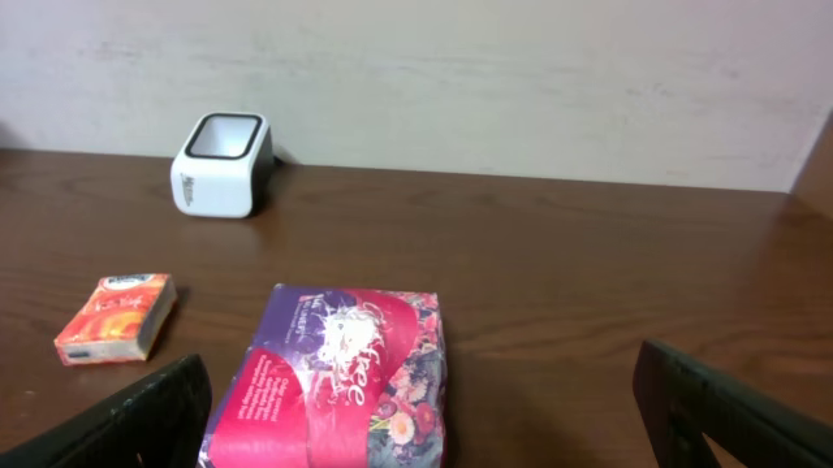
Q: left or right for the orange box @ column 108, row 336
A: left
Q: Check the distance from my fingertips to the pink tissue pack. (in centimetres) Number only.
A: 13.5
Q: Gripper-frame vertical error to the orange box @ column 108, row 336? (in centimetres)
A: 10.7 down
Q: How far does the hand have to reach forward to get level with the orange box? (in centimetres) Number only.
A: 15.1
